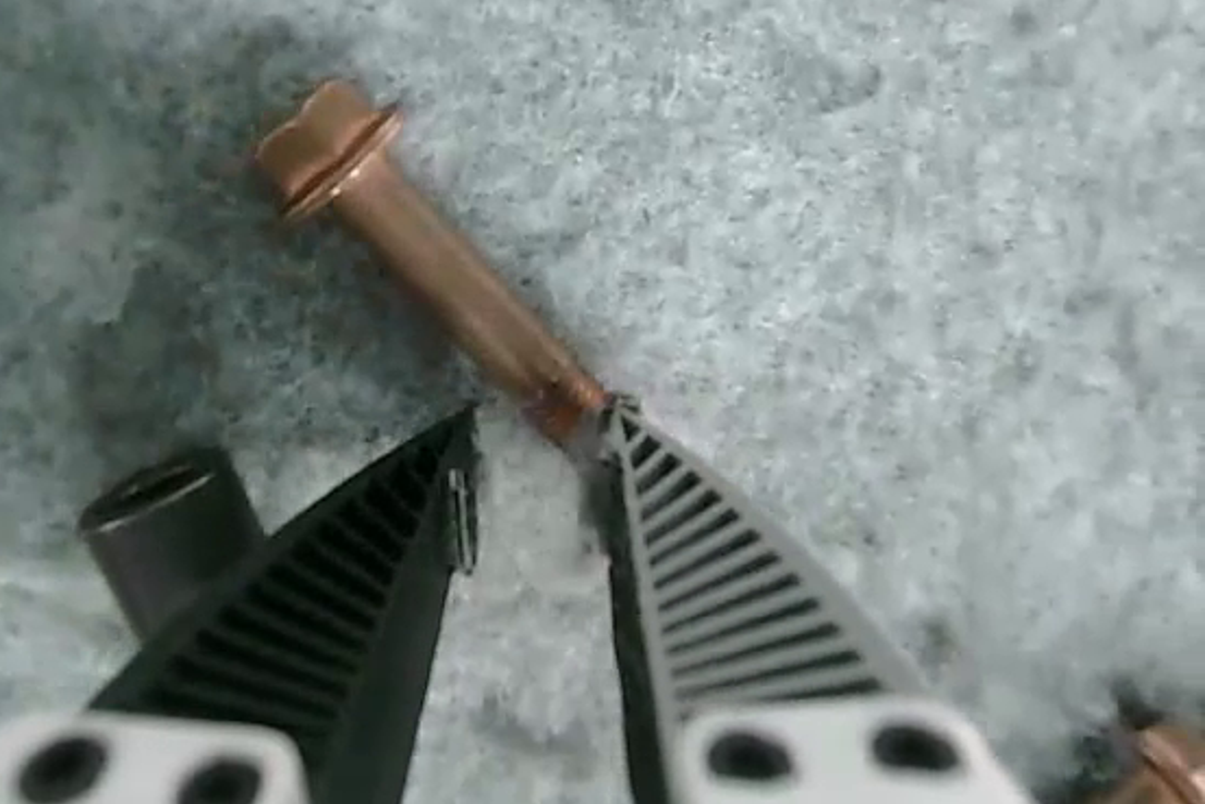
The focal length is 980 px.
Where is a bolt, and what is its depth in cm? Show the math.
Position in the image: (432, 271)
Endpoints: (300, 107), (542, 432)
Span in pixels = √((542 − 300)² + (432 − 107)²) = 405 px
Actual span ≈ 5.5 cm
Distance = focal length × actual span / span in pixels = 980 × 5.5 / 405 = 13.3 cm
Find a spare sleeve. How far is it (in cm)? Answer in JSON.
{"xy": [171, 532], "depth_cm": 11.9}
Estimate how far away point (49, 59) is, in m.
0.12
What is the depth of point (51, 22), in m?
0.12
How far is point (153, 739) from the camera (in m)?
0.07
